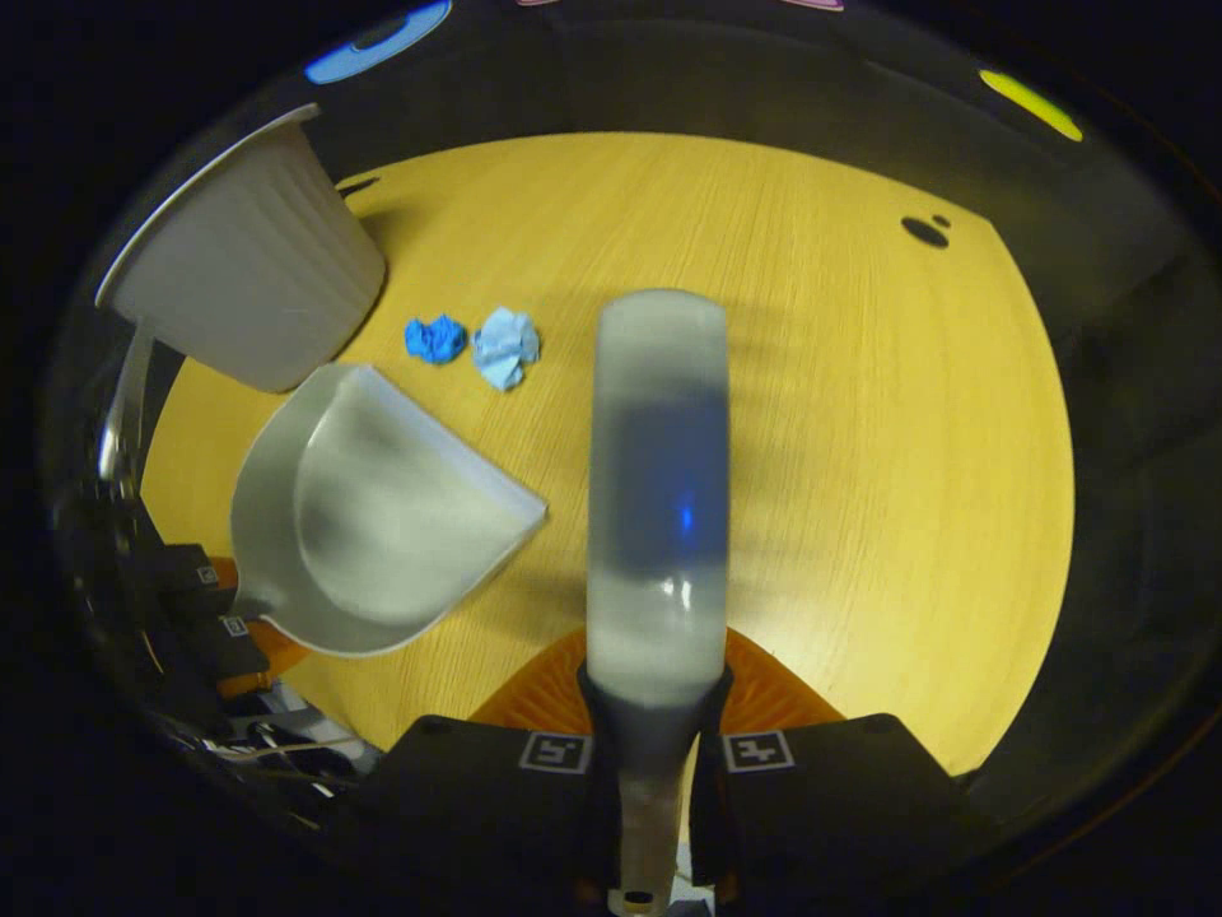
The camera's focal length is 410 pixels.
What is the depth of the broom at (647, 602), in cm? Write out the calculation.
Real span ≈ 3.5 cm
Edge pixels: (587, 601), (725, 604)
Span in pixels = √((725 - 587)² + (604 - 601)²) = 138 px
Depth = focal length · real span / span in pixels = 410 · 3.5 / 138 = 10.4 cm
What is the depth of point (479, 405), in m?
0.23
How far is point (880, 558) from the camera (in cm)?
19.9
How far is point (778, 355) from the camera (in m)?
0.23
